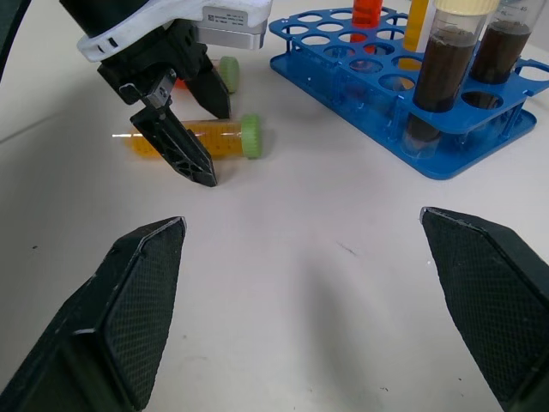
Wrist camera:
farther from lens, the spot at (156, 41) or the spot at (289, 36):
The spot at (289, 36).
camera depth of the spot at (241, 44):
193 mm.
distance camera to the spot at (159, 195):
241 mm.
